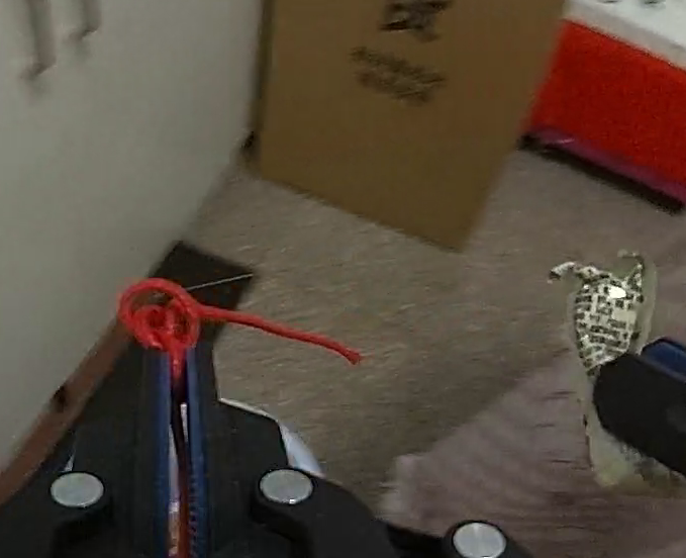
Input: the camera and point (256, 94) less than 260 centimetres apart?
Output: Yes.
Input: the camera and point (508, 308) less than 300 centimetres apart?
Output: Yes.
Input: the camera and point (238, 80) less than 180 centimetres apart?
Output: Yes.
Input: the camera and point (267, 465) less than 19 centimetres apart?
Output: Yes.
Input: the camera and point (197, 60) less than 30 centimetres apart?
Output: No.
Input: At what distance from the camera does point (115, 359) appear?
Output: Around 34.8 inches.
